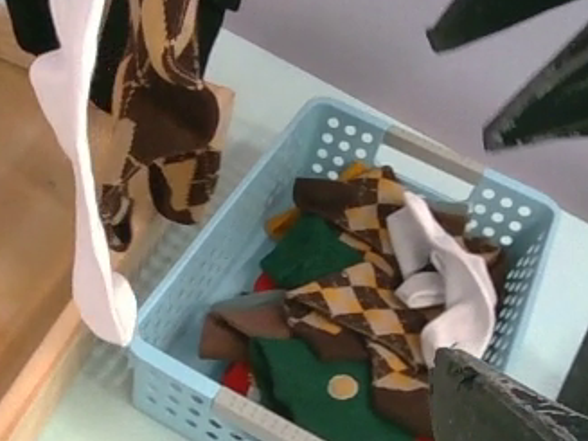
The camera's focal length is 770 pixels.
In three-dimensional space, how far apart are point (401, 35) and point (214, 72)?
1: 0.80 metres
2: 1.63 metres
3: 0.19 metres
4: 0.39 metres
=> 3
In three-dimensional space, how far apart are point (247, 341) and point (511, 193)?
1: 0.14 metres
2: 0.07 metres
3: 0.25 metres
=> 3
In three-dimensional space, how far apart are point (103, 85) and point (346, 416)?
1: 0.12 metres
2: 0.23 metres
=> 2
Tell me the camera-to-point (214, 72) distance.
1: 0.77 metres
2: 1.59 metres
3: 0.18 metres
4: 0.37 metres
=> 1
